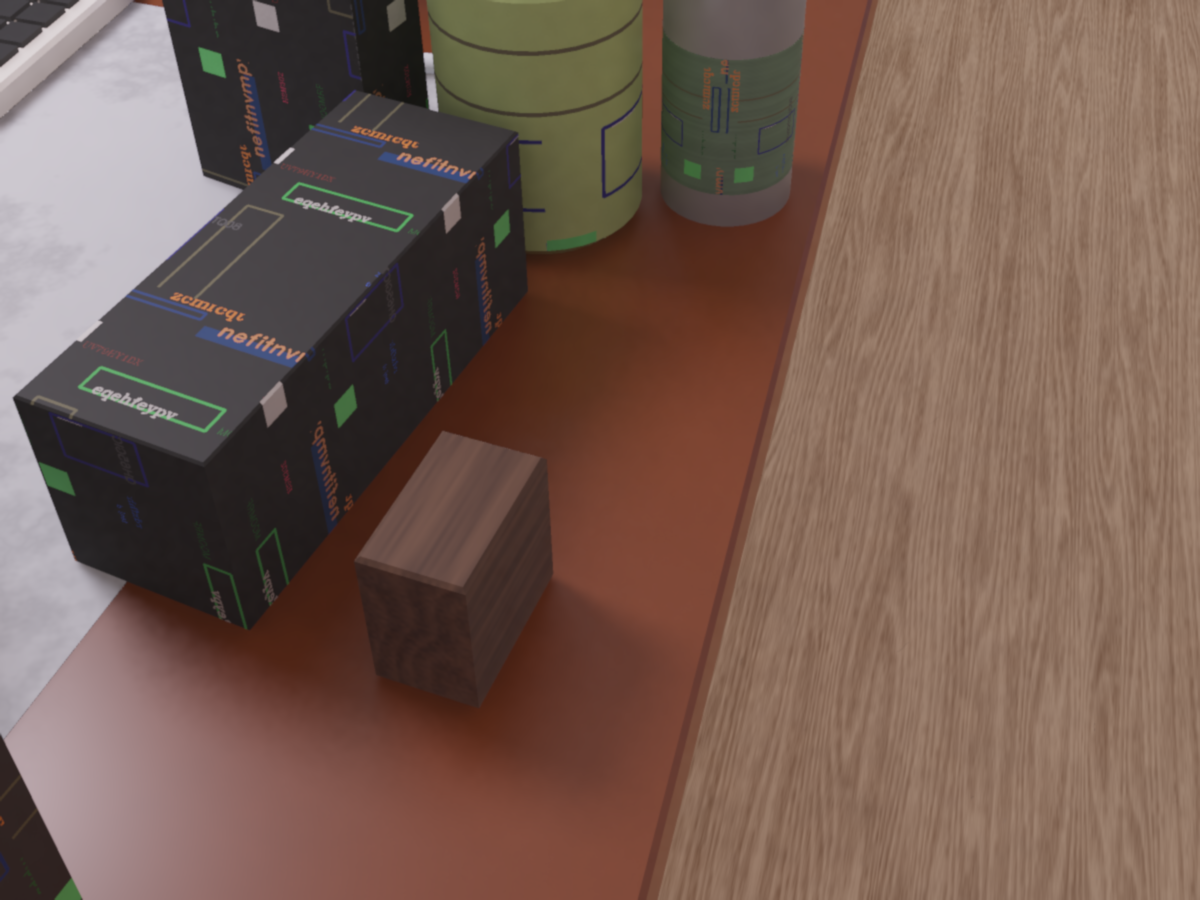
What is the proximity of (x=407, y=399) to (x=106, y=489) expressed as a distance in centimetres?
10.8

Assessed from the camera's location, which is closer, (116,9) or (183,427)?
(183,427)

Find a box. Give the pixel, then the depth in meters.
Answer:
(281, 355), 0.445 meters

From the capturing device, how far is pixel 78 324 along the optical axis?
1.872 feet

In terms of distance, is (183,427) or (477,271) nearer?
(183,427)

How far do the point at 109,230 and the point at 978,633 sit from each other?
1073mm

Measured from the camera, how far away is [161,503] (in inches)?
17.18

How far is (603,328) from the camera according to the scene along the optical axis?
22.22 inches

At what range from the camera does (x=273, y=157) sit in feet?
1.99

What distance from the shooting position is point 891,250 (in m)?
1.93

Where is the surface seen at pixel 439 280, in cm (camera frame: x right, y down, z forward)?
(-5.4, -5.7, 50.9)

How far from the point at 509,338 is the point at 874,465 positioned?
1.14 m

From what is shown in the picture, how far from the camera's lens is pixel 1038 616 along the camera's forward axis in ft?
4.91

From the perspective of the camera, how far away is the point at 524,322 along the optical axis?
0.57 m

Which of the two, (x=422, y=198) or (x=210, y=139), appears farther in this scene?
(x=210, y=139)

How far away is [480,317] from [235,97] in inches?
5.65

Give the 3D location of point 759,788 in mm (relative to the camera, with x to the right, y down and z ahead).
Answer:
(143, 303, 1362)

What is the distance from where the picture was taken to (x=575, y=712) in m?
0.44
